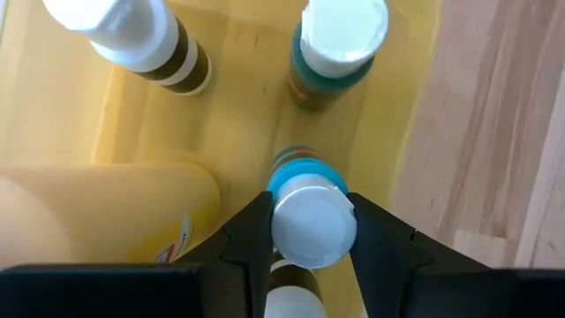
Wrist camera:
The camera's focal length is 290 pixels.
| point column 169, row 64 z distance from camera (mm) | 132 |
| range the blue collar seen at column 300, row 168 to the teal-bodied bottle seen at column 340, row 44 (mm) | 49 |
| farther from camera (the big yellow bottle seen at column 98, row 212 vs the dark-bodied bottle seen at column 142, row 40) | dark-bodied bottle |
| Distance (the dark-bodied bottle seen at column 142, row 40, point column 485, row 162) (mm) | 208 |
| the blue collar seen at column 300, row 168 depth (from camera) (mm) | 114 |
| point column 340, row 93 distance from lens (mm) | 121 |
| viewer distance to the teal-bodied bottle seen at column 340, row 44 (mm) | 84 |
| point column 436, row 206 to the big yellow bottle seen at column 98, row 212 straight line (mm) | 187 |
